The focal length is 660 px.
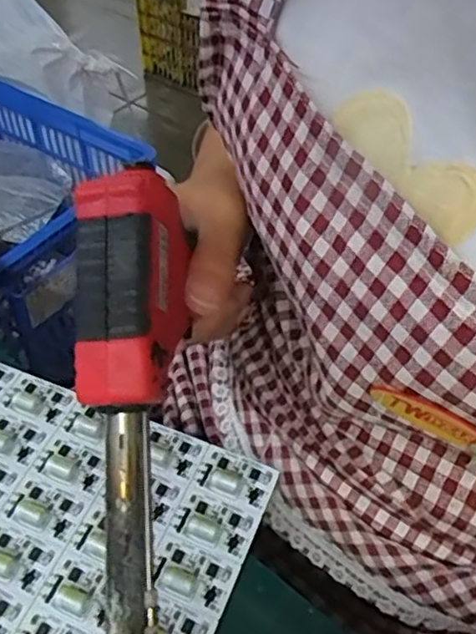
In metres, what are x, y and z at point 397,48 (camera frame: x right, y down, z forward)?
(0.052, -0.087, 0.207)

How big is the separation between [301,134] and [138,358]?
0.310 feet

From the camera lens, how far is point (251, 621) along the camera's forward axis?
26.2cm

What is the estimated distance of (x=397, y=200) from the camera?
20.1 centimetres

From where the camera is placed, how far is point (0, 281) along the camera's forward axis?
791mm

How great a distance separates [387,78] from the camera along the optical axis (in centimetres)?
21.2

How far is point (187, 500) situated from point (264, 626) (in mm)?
59

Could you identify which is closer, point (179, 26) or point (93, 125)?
point (93, 125)

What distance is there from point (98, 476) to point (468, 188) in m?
0.20

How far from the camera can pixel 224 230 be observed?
0.28 meters

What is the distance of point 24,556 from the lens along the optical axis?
0.28 meters

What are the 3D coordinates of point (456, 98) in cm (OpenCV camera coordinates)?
(6.7, -6.7, 19.6)

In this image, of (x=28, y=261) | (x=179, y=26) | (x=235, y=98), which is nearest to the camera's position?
(x=235, y=98)

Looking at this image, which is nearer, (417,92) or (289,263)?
(417,92)

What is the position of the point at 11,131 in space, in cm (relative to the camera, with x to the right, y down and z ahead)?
(-38.6, -31.7, 110.3)

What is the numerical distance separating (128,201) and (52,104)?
911 millimetres

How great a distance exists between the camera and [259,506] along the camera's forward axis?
0.29 m

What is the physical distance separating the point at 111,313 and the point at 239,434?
16.6cm

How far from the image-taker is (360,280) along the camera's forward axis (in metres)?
0.22

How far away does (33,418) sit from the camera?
1.042 feet

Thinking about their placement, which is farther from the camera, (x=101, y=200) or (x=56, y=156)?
(x=56, y=156)

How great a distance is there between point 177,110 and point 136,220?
5.652 ft

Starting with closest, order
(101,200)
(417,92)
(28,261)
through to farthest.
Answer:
(417,92), (101,200), (28,261)
